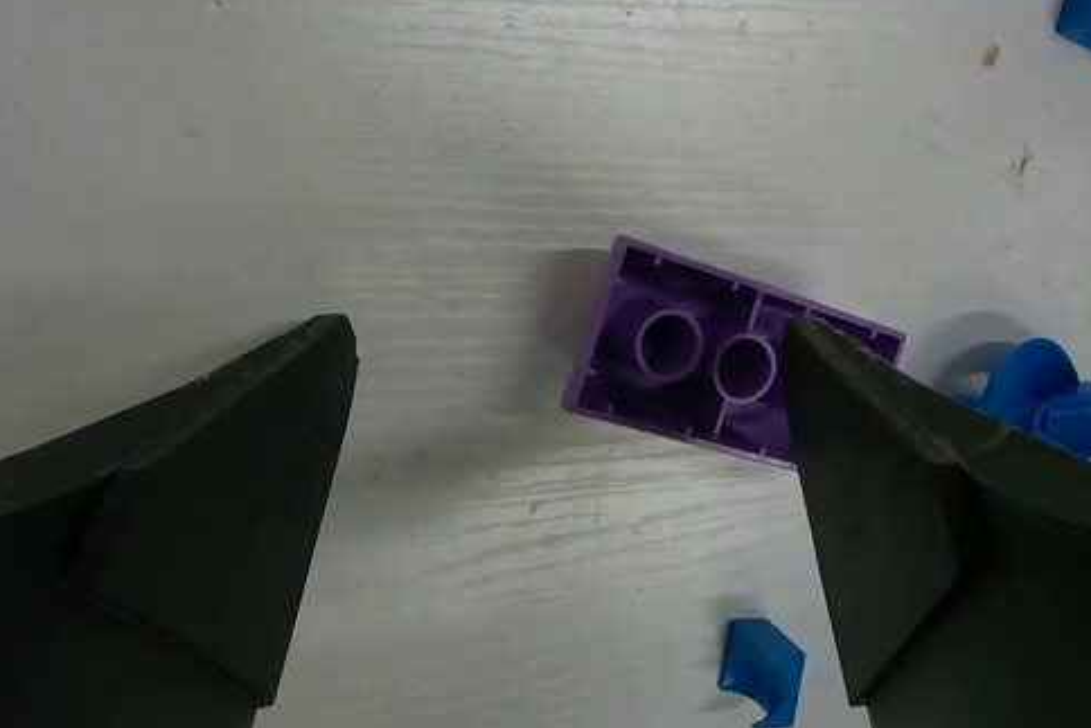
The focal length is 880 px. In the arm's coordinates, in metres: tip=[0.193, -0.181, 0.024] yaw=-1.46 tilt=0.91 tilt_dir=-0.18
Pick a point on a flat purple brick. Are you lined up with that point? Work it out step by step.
Flat purple brick: pixel (726, 350)
Spot straight below the gripper: (576, 334)
Gap right in the picture ≈ 0.029 m
Gap up in the picture ≈ -0.004 m
Picture right, in the arm's axes = (cos(yaw), sin(yaw)) = (cos(-1.46), sin(-1.46)) = (0.111, -0.994)
Picture up, in the arm's axes = (-sin(yaw), cos(yaw)) = (0.994, 0.111)
Move = gap right · picture right + gap up · picture up = 0.029 · (0.111, -0.994) + (-0.004) · (0.994, 0.111) = (-0.001, -0.029) m
New position = tip + move = (0.193, -0.181) + (-0.001, -0.029) = (0.192, -0.210) m
Distance to move = √((-0.001)² + (-0.029)²) = 0.029 m
Lined up (within 0.02 m)? 0.029 ≥ 0.02, so no
